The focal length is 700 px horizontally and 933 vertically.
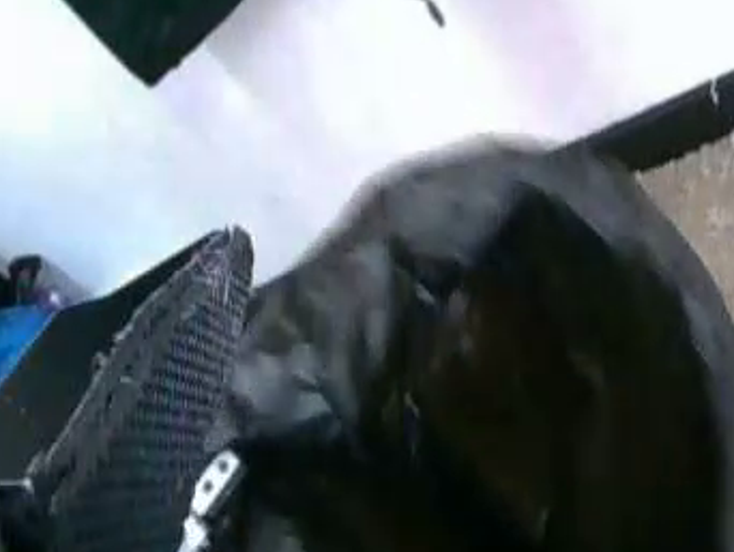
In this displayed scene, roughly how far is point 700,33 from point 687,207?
0.12 meters

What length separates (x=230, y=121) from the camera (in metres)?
0.66

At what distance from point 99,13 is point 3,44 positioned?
7.56 inches

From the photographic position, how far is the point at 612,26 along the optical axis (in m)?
0.53

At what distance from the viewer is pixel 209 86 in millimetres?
634

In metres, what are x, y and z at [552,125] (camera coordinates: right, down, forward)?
(0.168, -0.102, 0.610)

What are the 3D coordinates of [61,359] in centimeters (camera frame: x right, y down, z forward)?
(-3.6, 0.7, 8.9)

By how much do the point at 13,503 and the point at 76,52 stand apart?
0.61 meters

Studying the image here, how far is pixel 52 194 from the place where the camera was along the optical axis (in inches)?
30.01

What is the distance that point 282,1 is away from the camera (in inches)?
22.08

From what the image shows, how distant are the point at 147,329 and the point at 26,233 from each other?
2.615 feet

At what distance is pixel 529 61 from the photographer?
0.57 m

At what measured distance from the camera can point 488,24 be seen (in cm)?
54.8

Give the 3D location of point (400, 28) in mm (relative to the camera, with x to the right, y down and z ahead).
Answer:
(28, -151, 562)

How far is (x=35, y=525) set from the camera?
0.07 meters

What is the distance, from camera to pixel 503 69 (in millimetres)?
575

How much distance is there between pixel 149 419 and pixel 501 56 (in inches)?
20.50

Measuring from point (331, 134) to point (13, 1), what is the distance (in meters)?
0.27
